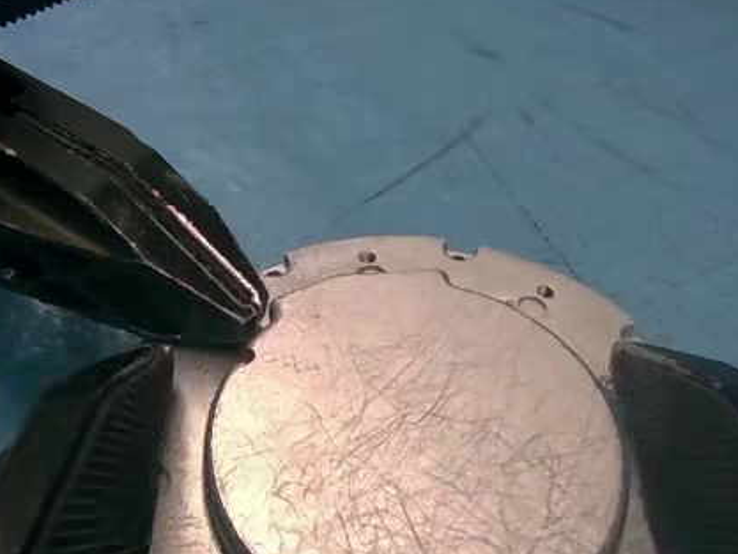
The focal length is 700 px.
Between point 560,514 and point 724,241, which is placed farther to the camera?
point 724,241

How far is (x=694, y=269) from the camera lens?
195 mm

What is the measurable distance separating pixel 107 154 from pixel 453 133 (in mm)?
139

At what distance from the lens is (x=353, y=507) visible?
0.279ft

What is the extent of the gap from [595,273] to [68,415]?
0.489 ft

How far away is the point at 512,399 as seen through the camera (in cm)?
10.0

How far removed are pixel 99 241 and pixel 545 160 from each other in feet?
0.51

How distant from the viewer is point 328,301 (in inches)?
4.36

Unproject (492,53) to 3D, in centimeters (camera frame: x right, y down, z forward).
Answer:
(4.6, -8.3, 26.7)

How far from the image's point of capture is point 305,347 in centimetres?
10.4

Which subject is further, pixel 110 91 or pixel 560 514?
pixel 110 91

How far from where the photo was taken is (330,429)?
94 mm

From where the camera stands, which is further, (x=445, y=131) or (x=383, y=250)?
(x=445, y=131)

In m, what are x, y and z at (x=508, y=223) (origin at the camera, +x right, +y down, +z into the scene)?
(0.039, -0.015, 0.201)

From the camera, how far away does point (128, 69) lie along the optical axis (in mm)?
234

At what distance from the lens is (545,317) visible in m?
0.12

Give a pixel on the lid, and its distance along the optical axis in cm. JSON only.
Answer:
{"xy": [420, 459], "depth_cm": 9.1}

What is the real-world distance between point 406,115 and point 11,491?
19.0cm
